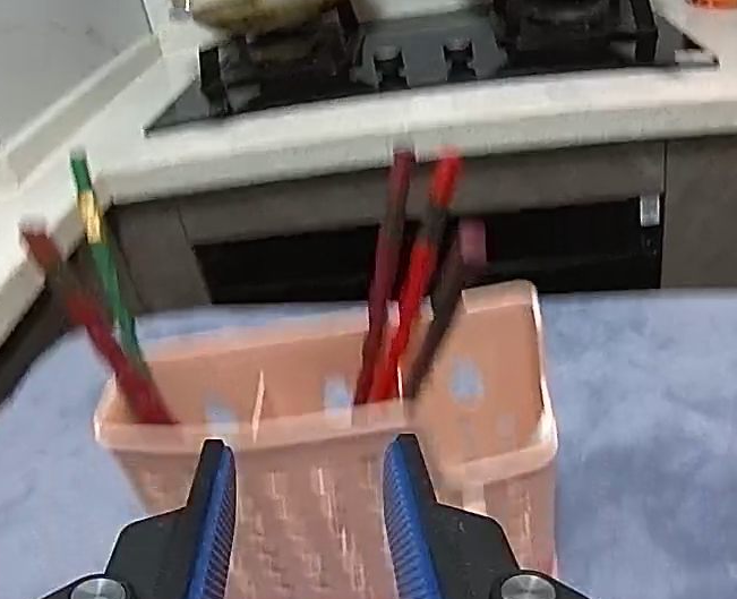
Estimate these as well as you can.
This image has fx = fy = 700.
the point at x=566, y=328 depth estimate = 0.50 m
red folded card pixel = no red folded card in this image
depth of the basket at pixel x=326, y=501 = 0.27 m
